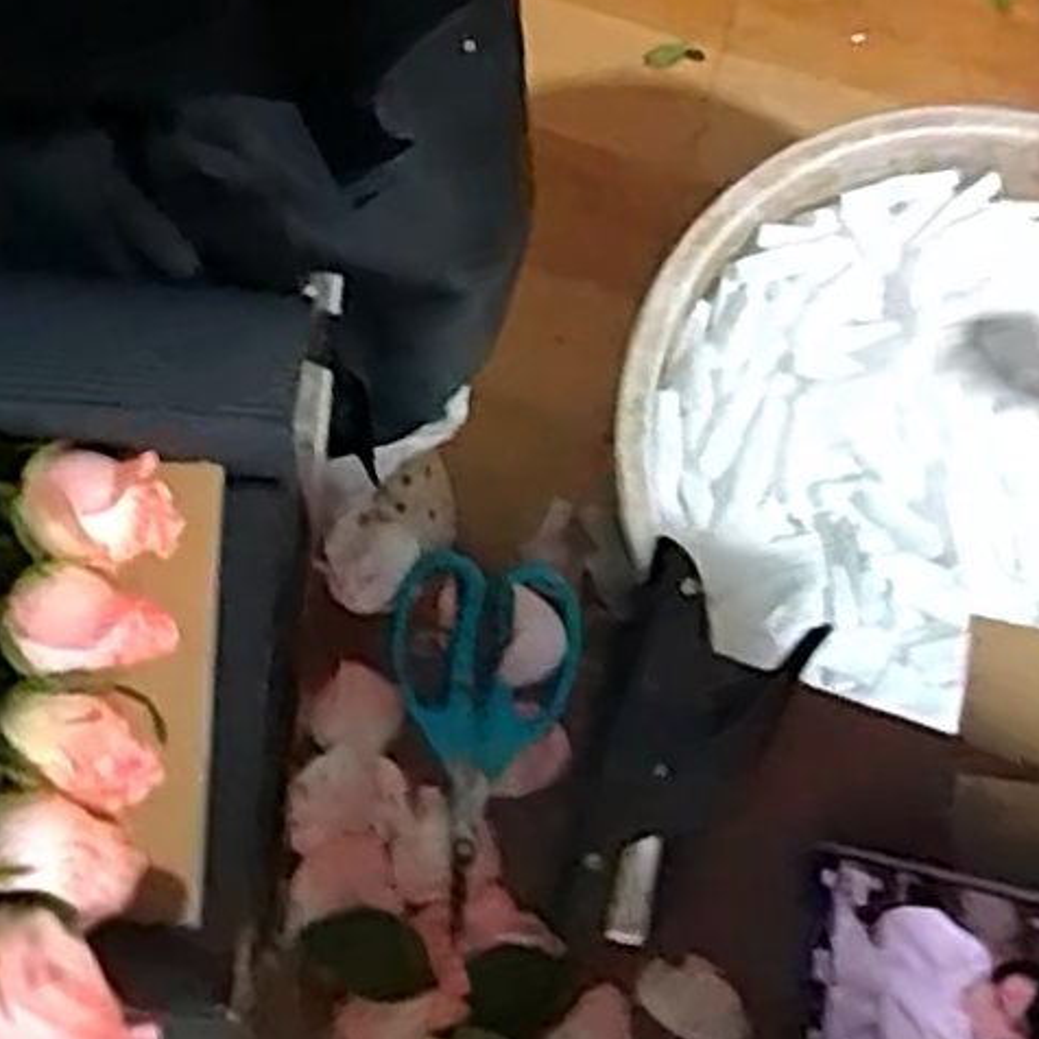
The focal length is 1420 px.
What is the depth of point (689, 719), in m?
0.54
